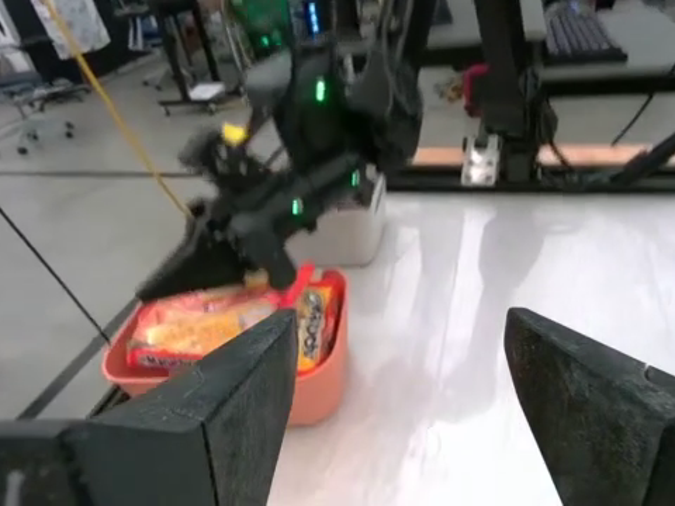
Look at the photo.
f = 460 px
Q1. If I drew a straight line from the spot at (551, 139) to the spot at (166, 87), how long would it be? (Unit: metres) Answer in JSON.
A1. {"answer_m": 5.134}

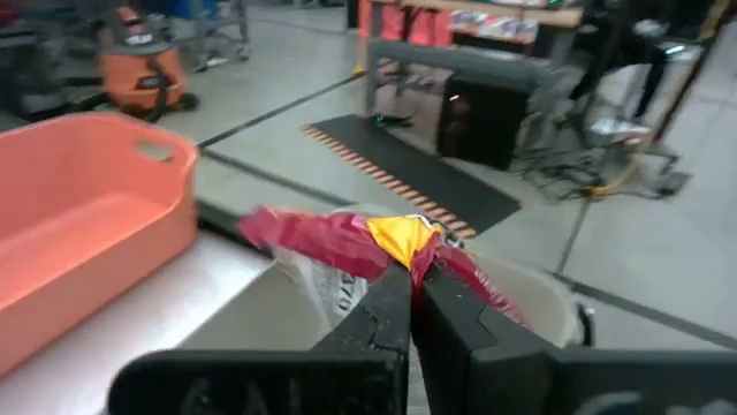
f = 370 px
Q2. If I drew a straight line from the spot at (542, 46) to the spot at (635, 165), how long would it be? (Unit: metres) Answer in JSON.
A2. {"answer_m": 0.972}

